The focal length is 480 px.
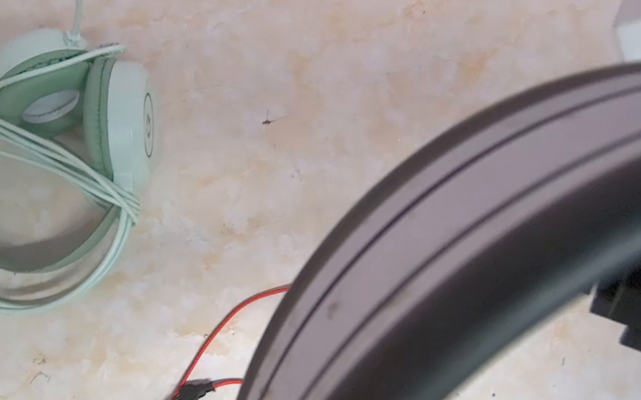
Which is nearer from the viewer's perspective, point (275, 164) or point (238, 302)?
point (238, 302)

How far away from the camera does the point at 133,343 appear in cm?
38.9

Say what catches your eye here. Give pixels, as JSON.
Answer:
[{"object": "mint-green headset", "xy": [41, 168]}]

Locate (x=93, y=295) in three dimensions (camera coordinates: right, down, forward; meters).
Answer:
(-0.200, 0.078, 0.390)

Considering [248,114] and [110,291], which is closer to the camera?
[110,291]

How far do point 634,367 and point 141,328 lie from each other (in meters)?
0.478

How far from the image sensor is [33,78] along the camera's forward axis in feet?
1.091

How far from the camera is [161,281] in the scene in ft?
1.351

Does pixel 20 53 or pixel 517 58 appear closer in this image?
pixel 20 53

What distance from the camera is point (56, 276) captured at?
15.14 inches

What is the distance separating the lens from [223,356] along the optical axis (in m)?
0.410

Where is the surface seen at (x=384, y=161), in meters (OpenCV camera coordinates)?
(0.059, -0.036, 0.513)

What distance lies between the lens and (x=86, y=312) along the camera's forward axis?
0.384m

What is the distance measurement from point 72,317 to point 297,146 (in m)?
0.262

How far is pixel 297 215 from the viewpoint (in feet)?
1.540

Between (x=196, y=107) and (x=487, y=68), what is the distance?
328mm

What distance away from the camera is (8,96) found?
33.2cm

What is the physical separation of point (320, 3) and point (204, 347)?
36.7 cm
